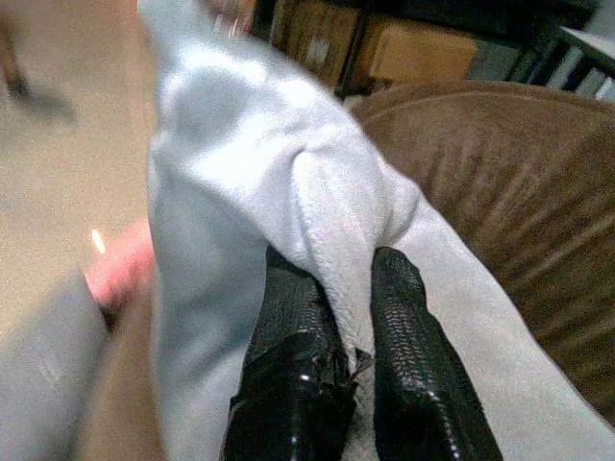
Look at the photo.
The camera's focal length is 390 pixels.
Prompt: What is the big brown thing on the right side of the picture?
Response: It looks like a soft, brown, ribbed piece of upholstery, such as a cushioned seat or a beanbag.

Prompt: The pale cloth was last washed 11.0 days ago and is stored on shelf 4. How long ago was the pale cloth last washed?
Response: 11.0 days ago

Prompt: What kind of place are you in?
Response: An indoor room with a beige floor

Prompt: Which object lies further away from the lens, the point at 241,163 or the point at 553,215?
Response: the point at 553,215

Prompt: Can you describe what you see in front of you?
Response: A pale cloth is pinched between two black gripper fingers and hangs over the middle of the view. Behind it on the right is a large brown ribbed cushioned surface, with brown boxes at the top. A beige floor and some blurry pink and grey shapes are on the left.

